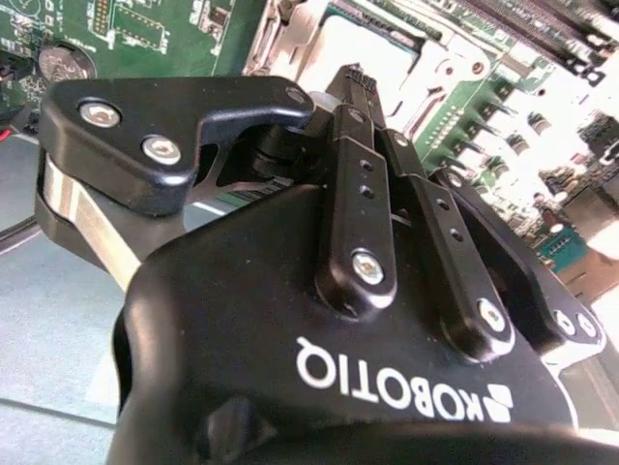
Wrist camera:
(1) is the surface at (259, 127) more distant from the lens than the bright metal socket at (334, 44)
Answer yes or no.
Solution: no
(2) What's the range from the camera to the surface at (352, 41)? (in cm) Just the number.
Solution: 14.9
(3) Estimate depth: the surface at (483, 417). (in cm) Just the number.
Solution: 5.9
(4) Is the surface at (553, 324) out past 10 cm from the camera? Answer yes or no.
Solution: no
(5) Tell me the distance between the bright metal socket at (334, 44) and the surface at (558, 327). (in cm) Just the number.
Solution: 12.4
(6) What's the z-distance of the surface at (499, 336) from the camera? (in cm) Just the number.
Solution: 6.6
